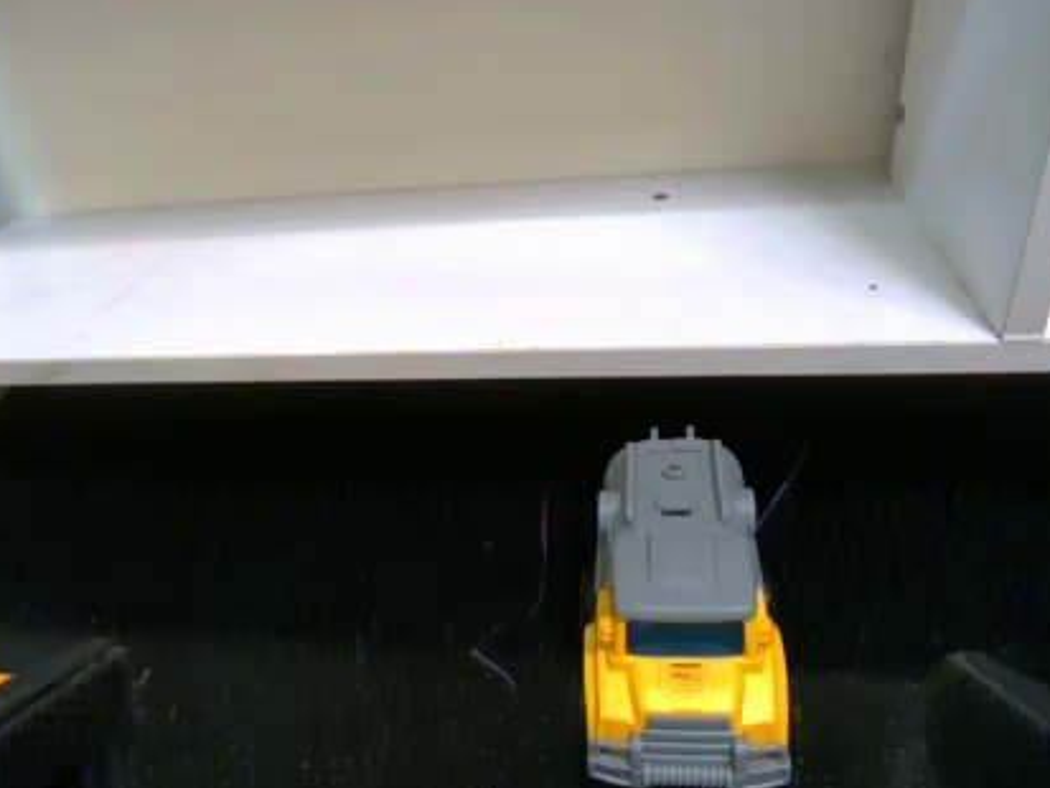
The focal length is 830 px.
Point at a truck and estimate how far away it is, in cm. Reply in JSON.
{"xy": [687, 705], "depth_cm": 22.3}
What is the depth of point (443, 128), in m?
0.452
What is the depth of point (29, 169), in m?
0.516
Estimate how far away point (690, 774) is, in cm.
22.6
